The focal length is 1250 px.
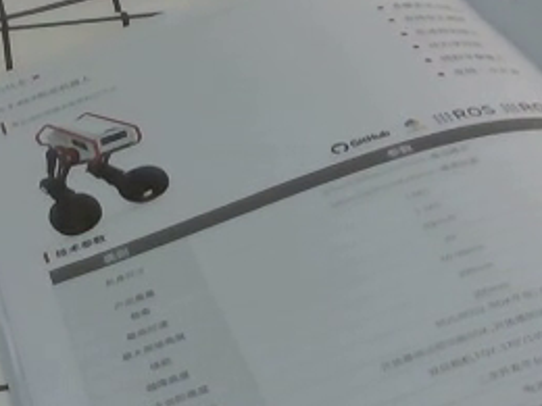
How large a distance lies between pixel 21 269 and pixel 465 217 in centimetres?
14.0

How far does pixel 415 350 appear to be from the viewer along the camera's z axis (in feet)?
1.154

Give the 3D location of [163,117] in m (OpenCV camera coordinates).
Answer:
(-0.039, -0.031, 0.461)

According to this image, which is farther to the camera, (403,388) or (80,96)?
(80,96)

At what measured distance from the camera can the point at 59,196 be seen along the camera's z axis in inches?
16.88

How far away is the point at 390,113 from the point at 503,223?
7.1cm

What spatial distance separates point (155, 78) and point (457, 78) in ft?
0.366

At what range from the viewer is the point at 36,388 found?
35.6cm

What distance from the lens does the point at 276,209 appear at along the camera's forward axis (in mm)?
408

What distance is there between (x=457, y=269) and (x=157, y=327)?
0.090 meters

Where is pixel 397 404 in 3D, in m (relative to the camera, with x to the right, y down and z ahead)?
(0.034, 0.054, 0.336)

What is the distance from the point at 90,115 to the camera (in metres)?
0.467

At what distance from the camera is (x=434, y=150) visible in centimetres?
42.6

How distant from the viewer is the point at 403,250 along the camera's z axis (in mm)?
386

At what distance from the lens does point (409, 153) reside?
1.398ft

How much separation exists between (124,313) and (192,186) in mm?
64

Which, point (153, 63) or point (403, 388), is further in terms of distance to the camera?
point (153, 63)

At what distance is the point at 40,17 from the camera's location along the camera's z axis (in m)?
0.531

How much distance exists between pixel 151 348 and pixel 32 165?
0.366 feet

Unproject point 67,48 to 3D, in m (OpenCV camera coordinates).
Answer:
(-0.082, -0.062, 0.508)
